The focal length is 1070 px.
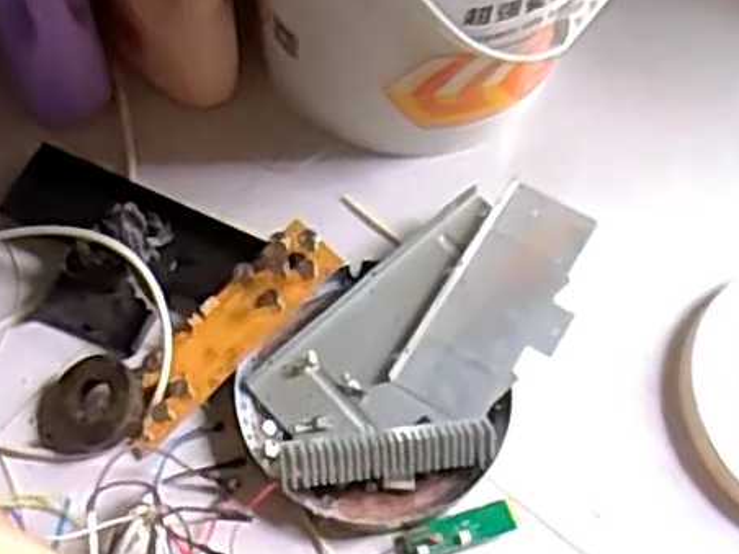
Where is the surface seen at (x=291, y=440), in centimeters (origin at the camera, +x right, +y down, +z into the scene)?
(-5.6, 11.7, 76.1)

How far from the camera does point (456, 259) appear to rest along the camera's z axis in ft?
2.688

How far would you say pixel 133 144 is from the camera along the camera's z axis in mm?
872

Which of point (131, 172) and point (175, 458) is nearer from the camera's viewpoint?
point (175, 458)

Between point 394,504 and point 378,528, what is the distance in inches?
0.86

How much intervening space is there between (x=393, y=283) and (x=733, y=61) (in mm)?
396

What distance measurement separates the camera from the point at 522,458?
0.778 m

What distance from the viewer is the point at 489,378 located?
789 millimetres

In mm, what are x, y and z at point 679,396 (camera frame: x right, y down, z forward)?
(231, 89, 812)

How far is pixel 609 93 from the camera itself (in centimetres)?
94.8

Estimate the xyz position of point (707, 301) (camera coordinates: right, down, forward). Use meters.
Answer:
(0.261, 0.019, 0.841)

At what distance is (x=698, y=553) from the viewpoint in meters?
0.773

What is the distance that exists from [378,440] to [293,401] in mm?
75

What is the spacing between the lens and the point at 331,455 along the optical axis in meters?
0.753

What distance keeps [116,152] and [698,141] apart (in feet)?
1.616

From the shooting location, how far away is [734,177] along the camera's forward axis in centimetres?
91.0

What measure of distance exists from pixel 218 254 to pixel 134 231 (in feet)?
0.220

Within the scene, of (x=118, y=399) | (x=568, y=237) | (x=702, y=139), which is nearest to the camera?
(x=118, y=399)

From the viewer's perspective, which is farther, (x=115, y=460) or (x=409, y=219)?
(x=409, y=219)

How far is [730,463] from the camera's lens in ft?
2.608

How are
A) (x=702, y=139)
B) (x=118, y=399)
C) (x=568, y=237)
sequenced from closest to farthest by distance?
(x=118, y=399)
(x=568, y=237)
(x=702, y=139)

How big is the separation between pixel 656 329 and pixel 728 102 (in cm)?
25.1
